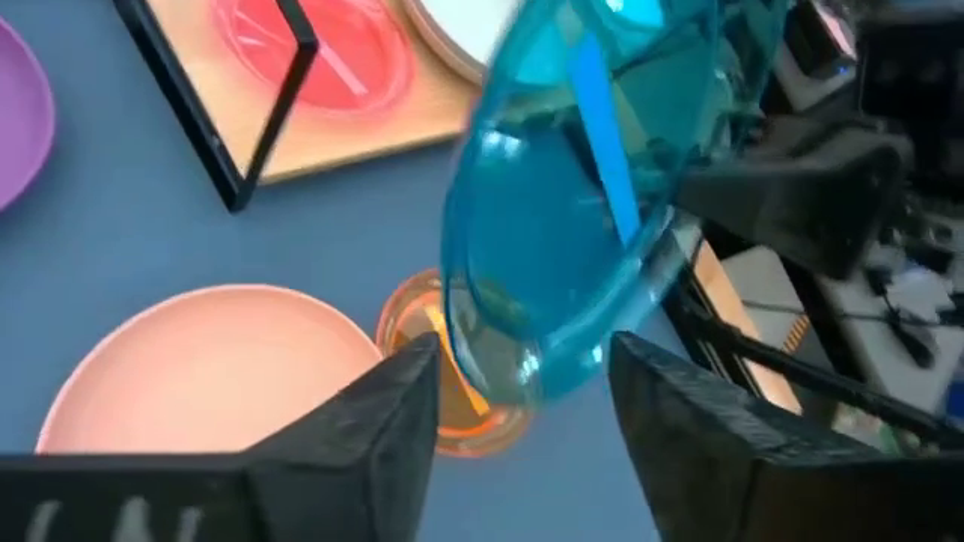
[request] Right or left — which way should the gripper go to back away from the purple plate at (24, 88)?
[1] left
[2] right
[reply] [2] right
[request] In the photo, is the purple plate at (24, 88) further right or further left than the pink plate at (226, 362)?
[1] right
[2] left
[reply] [2] left
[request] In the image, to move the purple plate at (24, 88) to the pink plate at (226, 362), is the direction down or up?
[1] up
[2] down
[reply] [2] down
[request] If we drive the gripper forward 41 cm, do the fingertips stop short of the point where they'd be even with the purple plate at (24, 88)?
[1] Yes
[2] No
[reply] [2] No
